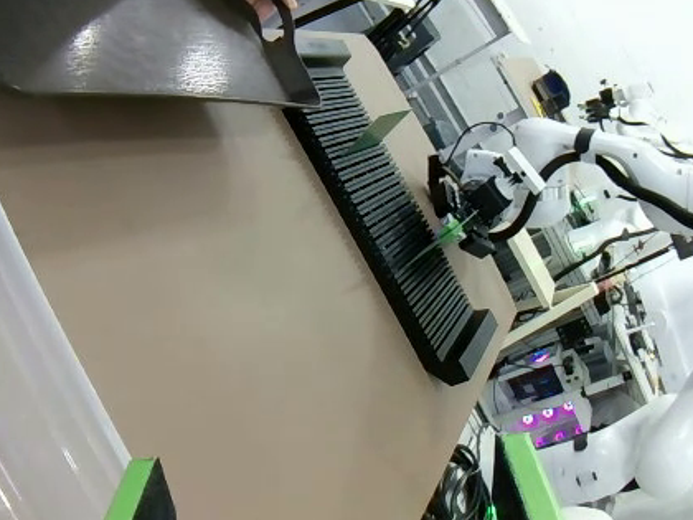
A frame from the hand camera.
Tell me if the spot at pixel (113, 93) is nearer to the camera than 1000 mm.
yes
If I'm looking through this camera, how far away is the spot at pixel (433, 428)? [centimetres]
About 69.4 cm.
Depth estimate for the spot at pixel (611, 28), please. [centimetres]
Close to 288.6 cm.
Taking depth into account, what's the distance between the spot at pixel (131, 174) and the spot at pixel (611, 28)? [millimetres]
Estimated: 3143 mm.
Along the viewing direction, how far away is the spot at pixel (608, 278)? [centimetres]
It's about 251.0 cm away.
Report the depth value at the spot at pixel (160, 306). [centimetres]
44.4 cm, roughly.
